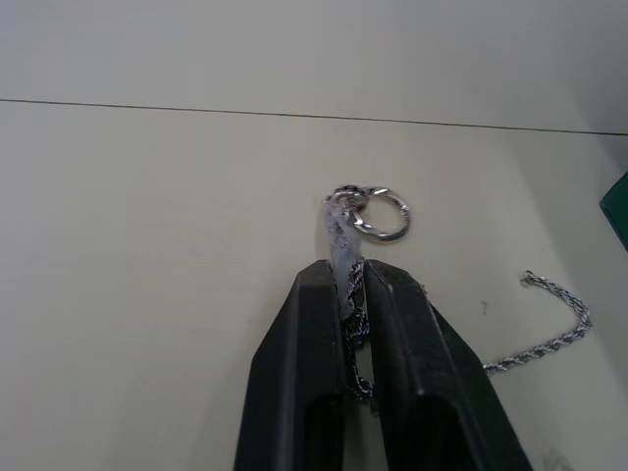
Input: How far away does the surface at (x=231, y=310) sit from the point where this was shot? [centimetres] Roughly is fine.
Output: Roughly 9cm from the viewpoint.
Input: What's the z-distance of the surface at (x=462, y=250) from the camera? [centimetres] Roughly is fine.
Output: I'd estimate 11cm.
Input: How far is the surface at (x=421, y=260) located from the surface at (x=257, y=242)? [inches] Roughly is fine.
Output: approx 2in
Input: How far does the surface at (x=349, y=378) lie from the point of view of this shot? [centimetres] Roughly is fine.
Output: Estimated at 8cm.
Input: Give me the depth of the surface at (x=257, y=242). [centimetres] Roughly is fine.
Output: I'd estimate 11cm.
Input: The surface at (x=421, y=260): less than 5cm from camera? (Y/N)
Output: N.
